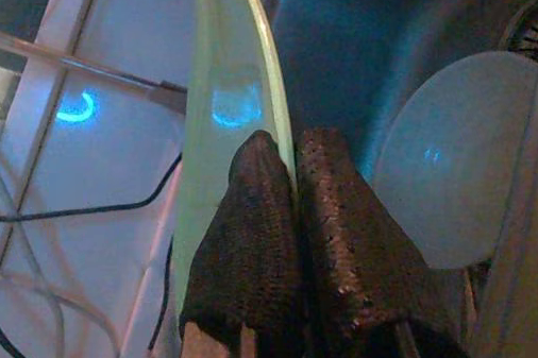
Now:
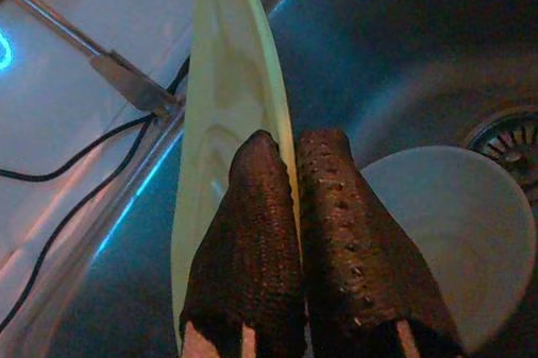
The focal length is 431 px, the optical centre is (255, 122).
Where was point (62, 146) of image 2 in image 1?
[151, 174]
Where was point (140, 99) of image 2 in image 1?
hidden
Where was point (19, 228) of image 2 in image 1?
[142, 252]
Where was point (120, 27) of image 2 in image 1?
[163, 60]
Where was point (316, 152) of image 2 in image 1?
on the gripper
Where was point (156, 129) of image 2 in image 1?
hidden
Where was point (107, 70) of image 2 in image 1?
[163, 98]
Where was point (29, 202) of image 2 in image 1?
[142, 228]
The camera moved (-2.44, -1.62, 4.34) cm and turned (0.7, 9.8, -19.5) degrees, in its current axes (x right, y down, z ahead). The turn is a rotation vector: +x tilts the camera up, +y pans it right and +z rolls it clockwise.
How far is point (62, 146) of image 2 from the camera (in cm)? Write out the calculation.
Match in image 1: (151, 174)
Lens distortion: small
Corrected for the turn = (151, 174) rotated by (-0.7, -9.8, 19.5) degrees = (57, 130)
Disparity in y = 130 - 146 = -16 px
Pixels from centre = 130 - 122 = 8 px
Depth = (focal length · move down - pixels from centre · move ahead) / disparity = (431 · (-1.62) - 8 · 4.34) / (-16) = (-698.22 - 34.72) / (-16) = -732.94 / (-16) = 45.8 cm
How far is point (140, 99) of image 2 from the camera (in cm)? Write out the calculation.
Match in image 1: hidden, so can't triangulate
Estimated depth ≈ 41.0 cm
